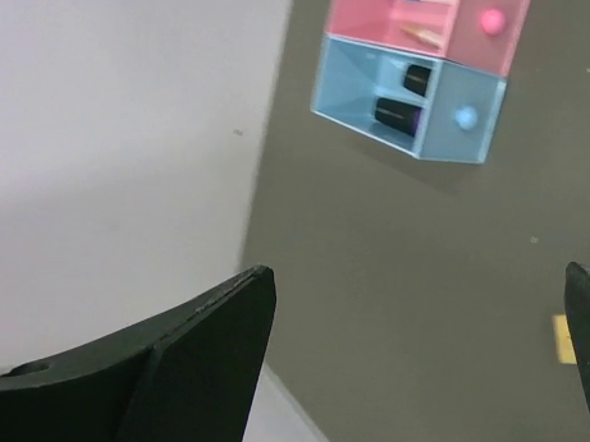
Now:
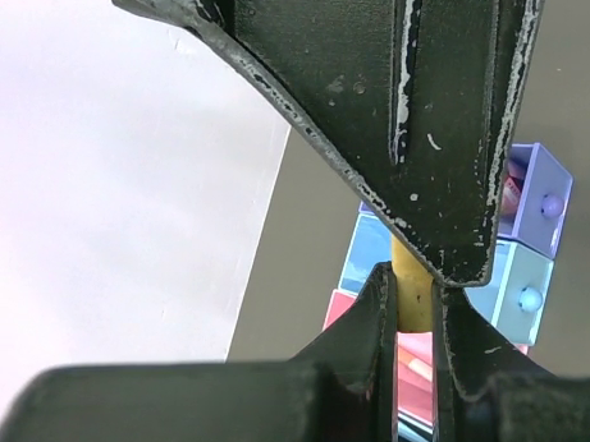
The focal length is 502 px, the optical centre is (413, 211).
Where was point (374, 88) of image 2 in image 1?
out of view
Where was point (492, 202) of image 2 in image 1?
moved
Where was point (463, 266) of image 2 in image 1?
moved
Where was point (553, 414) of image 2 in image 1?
on the gripper
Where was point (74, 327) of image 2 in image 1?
[130, 24]
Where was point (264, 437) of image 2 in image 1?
on the gripper
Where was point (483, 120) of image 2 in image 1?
moved
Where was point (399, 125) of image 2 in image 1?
moved
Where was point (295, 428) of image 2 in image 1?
on the gripper
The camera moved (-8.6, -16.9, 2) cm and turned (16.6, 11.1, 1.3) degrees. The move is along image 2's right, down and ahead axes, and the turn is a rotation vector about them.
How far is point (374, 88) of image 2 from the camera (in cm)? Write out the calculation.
Match in image 1: out of view, so can't triangulate
Depth by eye: about 9.9 cm
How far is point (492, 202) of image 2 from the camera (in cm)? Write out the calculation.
Match in image 1: it moved, so can't triangulate
Depth by eye: about 10.9 cm
